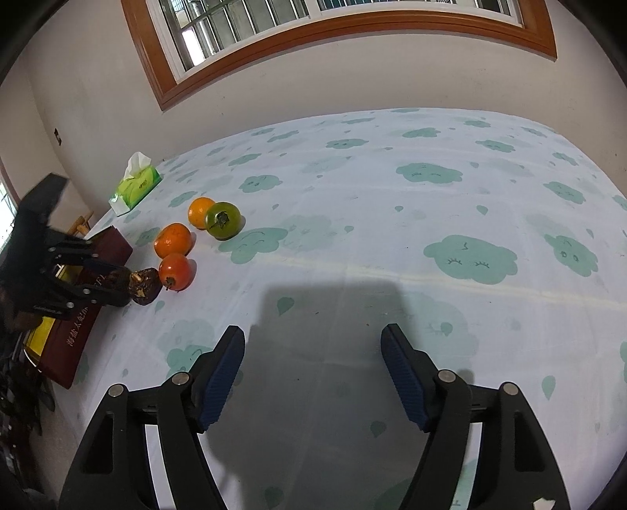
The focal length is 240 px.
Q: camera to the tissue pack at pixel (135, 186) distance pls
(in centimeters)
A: About 44.6 cm.
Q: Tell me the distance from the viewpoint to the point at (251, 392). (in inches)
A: I'd estimate 4.7 in.
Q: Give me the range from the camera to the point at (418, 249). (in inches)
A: 6.1 in.
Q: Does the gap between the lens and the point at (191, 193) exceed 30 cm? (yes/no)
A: yes
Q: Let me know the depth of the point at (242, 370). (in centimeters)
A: 12.9 cm or so.
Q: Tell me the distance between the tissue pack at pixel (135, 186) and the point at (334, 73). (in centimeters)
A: That's roughly 63.5 cm.
